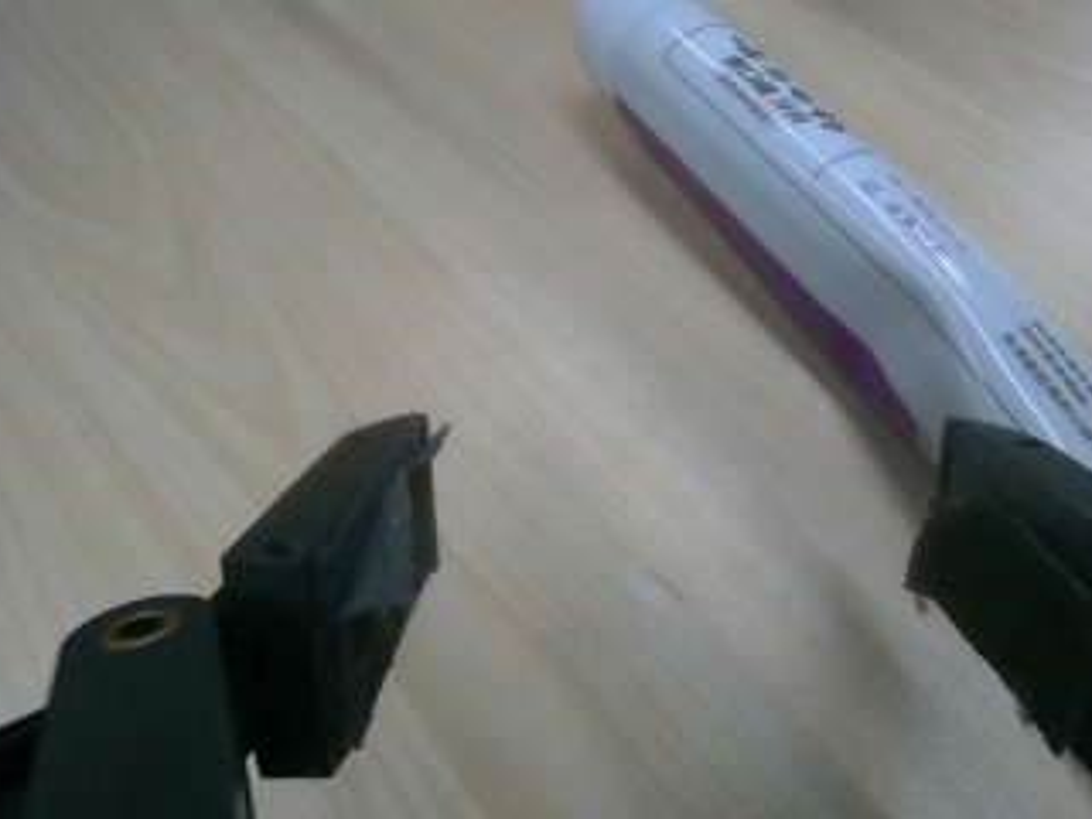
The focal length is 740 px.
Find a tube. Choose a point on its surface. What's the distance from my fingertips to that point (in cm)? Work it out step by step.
Where the fingertips would meet: pixel (671, 452), depth ≈ 11.2 cm
Tube: pixel (929, 329), depth ≈ 12.2 cm
Ahead = object depth - fingertip depth = 12.2 - 11.2 = 1.0 cm
Right of the fingertips ≈ 4.3 cm
Down from the fingertips ≈ -2.0 cm
Straight-line distance = √(ahead² + right² + down²) = √(1.0² + 4.3² + (-2.0)²) = 4.8 cm
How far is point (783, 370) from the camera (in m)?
0.148
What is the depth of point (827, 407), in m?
0.144
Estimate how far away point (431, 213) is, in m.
0.172
